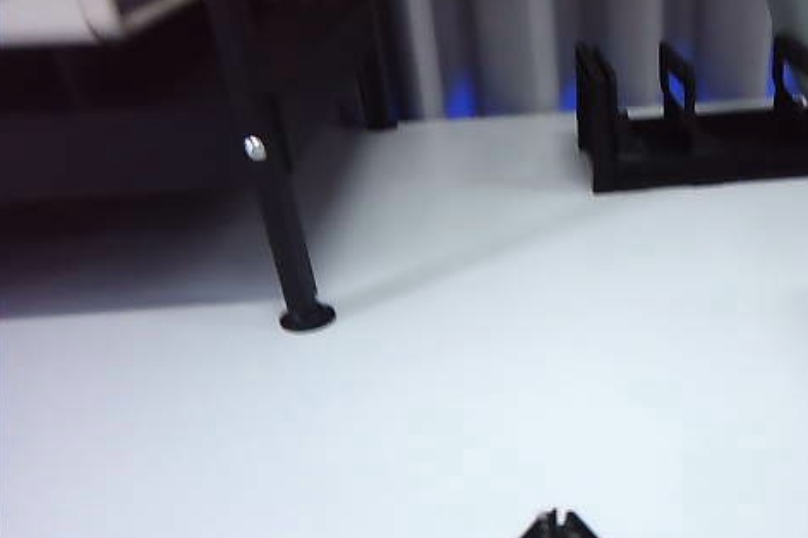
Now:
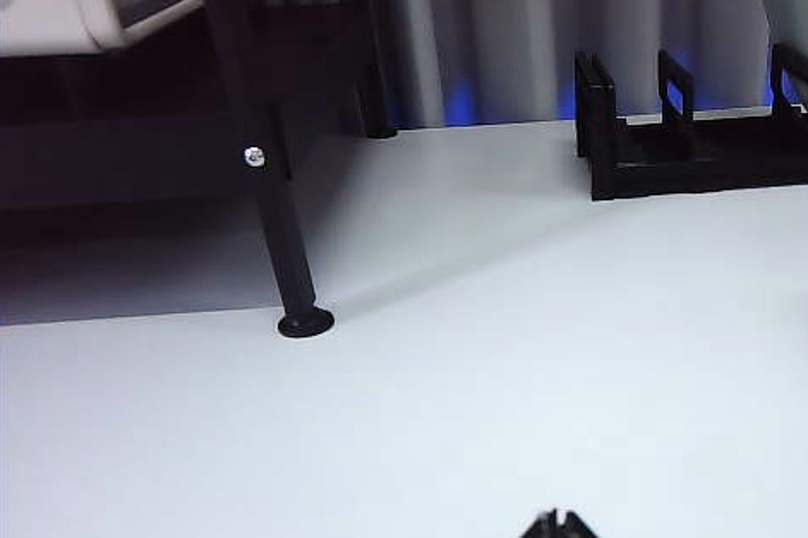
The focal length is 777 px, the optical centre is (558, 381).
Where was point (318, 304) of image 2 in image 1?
[319, 298]
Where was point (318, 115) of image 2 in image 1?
[318, 108]
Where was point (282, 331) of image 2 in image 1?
[283, 325]
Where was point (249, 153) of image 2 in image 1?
[249, 144]
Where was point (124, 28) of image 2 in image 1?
[123, 16]
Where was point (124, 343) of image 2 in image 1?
[124, 337]
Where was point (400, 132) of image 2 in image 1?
[401, 125]
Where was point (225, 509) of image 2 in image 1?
[227, 504]
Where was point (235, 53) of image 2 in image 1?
[236, 46]
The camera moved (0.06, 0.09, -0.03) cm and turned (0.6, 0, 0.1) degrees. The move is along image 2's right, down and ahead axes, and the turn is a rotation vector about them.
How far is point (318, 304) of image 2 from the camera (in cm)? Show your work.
Same point in image 1: (319, 298)
Lens distortion: small
With the camera's turn undone = (319, 298) rotated by (-0.6, 0, -0.1) degrees = (319, 307)
Shift in y = 307 - 304 = 3 px, too small to triangulate
Depth by eye ≈ 43.6 cm
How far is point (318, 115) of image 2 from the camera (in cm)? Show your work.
Same point in image 1: (318, 108)
Lens distortion: small
With the camera's turn undone = (318, 108) rotated by (-0.6, 0, -0.1) degrees = (318, 118)
Shift in y = 118 - 115 = 3 px, too small to triangulate
Depth by eye ≈ 44.3 cm
